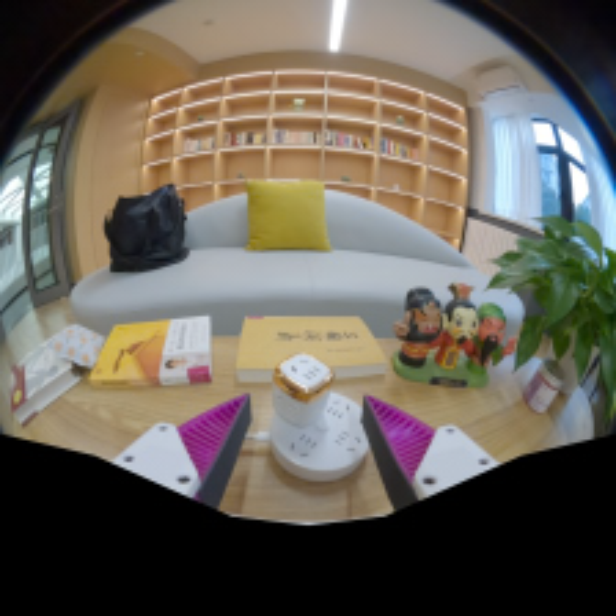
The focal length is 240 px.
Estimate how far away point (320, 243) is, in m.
1.118
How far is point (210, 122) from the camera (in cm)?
180.9
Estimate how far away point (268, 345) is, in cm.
33.2
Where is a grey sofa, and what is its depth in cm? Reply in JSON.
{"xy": [276, 276], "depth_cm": 79.5}
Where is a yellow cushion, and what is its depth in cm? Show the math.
Position in the image: (287, 213)
Edge pixels: (248, 215), (323, 215)
Apparent size = 323 - 248 = 75 px
True size ~ 35.5 cm
Distance from the camera = focal length * true size / apparent size = 240 * 35.5 / 75 = 113.6 cm
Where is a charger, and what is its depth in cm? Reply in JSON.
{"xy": [303, 375], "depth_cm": 18.7}
